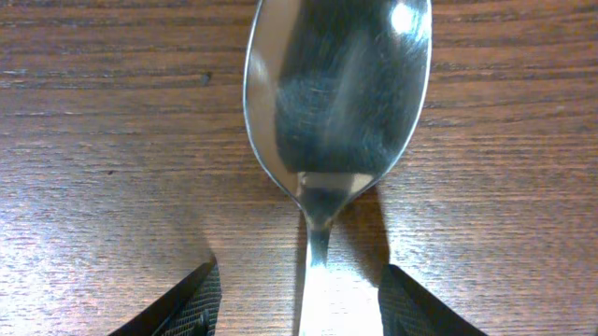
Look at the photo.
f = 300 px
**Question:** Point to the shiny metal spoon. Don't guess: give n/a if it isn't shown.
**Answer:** (336,93)

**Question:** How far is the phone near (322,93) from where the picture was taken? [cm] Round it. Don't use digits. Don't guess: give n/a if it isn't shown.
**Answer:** n/a

